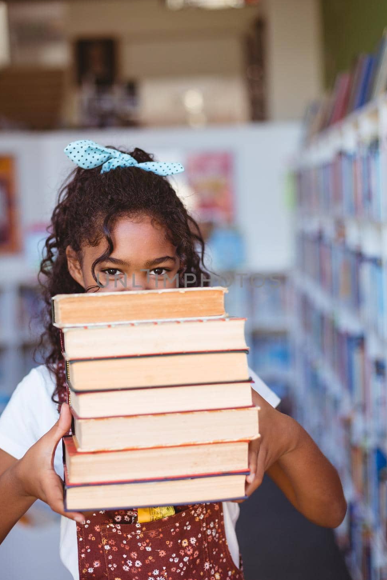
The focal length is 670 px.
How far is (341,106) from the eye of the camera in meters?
3.19

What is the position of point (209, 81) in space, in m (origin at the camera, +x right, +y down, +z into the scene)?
(0.24, -3.27, 10.34)

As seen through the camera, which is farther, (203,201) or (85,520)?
(203,201)

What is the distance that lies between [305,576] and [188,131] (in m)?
3.57

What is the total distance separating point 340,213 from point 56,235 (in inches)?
75.9

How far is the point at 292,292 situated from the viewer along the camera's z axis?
5.16 metres

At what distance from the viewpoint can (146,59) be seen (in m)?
9.92

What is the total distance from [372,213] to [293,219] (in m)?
2.87

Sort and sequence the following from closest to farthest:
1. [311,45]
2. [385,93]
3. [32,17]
[385,93], [311,45], [32,17]

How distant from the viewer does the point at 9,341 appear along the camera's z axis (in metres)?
5.03

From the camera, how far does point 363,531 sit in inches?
102

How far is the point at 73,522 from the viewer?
1145 millimetres

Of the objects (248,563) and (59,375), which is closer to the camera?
(59,375)

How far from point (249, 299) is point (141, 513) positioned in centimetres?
424

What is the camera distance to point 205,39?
32.9 ft

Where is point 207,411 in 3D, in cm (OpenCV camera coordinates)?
(2, 15, 83)

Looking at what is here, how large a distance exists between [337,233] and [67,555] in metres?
2.30

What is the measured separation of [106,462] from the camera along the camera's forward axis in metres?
0.82

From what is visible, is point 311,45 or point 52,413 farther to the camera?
point 311,45

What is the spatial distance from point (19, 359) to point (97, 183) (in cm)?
416

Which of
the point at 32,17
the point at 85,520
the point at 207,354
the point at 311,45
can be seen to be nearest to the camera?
the point at 207,354

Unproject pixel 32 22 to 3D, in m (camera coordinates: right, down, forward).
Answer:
(-2.85, -4.75, 11.69)

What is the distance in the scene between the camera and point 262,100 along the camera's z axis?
732 cm
